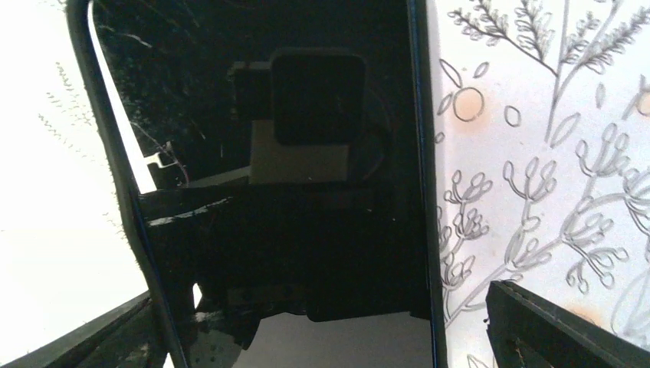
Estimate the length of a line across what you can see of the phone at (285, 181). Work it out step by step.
Actual size ≈ 8.7 cm
Edges: (116, 190), (433, 174)
Apparent size = √((433 - 116)² + (190 - 174)²) = 317 px
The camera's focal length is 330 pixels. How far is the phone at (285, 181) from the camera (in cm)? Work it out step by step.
Depth = focal length · actual size / apparent size = 330 · 8.7 / 317 = 9.1 cm
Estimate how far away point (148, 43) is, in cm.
7.9
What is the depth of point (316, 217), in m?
0.094
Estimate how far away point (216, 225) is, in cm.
9.2
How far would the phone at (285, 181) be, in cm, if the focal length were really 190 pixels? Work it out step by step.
Depth = focal length · actual size / apparent size = 190 · 8.7 / 317 = 5.2 cm
